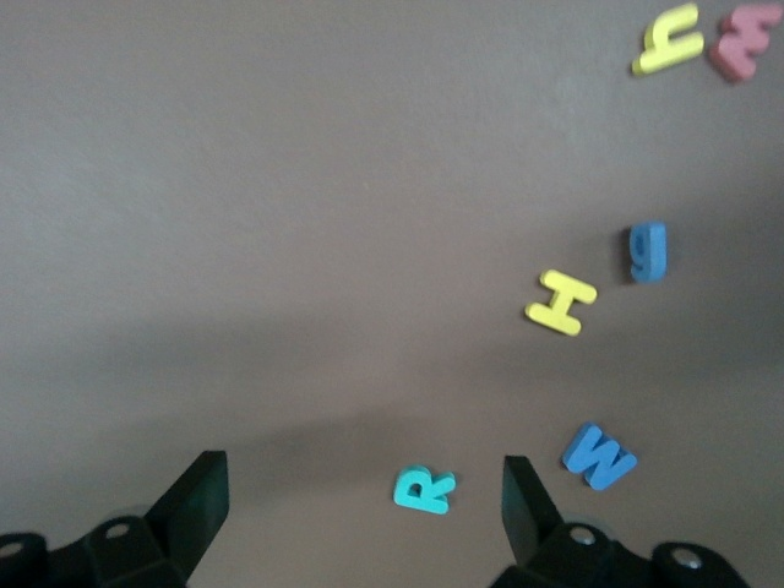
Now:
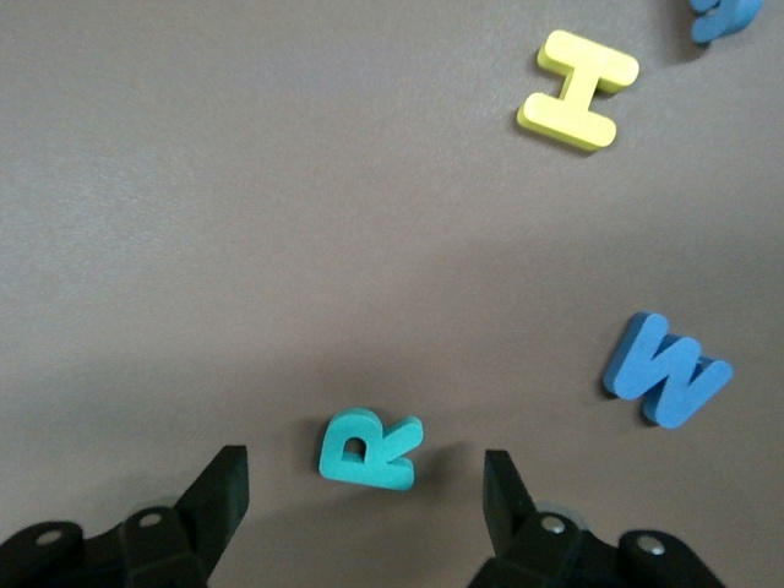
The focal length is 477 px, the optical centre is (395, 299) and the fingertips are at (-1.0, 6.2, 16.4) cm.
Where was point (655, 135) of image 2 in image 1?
[604, 328]
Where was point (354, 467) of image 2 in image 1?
[414, 499]
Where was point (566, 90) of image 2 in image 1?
[553, 303]
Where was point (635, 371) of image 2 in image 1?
[580, 456]
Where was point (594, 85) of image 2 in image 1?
[570, 301]
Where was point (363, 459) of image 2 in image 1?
[419, 495]
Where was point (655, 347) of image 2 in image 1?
[594, 444]
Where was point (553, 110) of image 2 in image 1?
[545, 314]
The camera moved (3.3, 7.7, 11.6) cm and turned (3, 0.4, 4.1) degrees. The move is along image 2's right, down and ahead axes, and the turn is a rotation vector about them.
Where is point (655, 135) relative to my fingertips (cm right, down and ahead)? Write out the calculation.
In image 1: (604, 328)
Lens distortion: small
Without the rotation = (604, 328) rotated by (-3, -0.4, -4.1) degrees = (603, 338)
Parallax in y = 338 - 135 = 203 px
Pixels from centre = 338 - 299 = 39 px
Depth = (focal length * move down - pixels from centre * move ahead) / parallax = (477 * 7.7 - 39 * 11.6) / 203 = (3672.9 - 452.4) / 203 = 3220.5 / 203 = 15.9 cm
Right of the camera = (x - centre x) * depth / focal length = (655 - 395) * 15.9 / 477 = 8.7 cm
Down from the camera = (y - centre y) * depth / focal length = (135 - 299) * 15.9 / 477 = -5.5 cm
Offset = (right, down, depth) - fingertips = (8.7, -5.5, 15.9) - (-1.0, 6.2, 16.4) = (9.7, -11.7, -0.5) cm
Between the fingers? no
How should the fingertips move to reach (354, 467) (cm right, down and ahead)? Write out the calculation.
In image 1: (414, 499)
Lens distortion: small
Without the rotation = (414, 499) rotated by (-3, -0.4, -4.1) degrees = (427, 527)
Parallax in x = 427 - 354 = 73 px
Pixels from centre = 427 - 395 = 32 px
Depth = (focal length * move right - pixels from centre * move ahead) / parallax = (477 * 3.3 - 32 * 11.6) / 73 = (1574.1 - 371.2) / 73 = 1202.9 / 73 = 16.5 cm
Right of the camera = (x - centre x) * depth / focal length = (354 - 395) * 16.5 / 477 = -1.4 cm
Down from the camera = (y - centre y) * depth / focal length = (467 - 299) * 16.5 / 477 = 5.8 cm
Offset = (right, down, depth) - fingertips = (-1.4, 5.8, 16.5) - (-1.0, 6.2, 16.4) = (-0.4, -0.4, 0.1) cm
Between the fingers? yes
